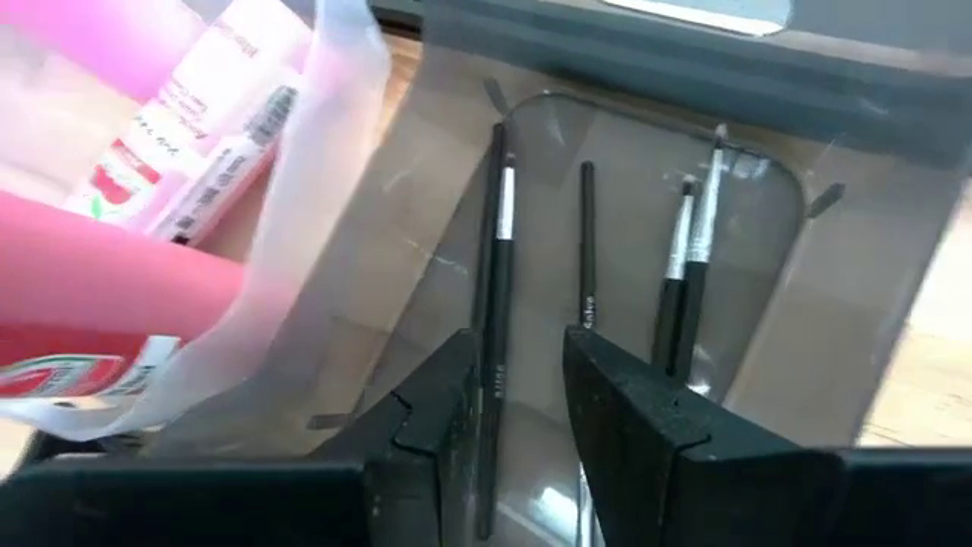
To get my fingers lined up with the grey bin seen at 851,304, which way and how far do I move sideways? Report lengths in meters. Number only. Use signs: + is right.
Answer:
0.109
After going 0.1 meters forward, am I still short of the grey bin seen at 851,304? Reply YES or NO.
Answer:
NO
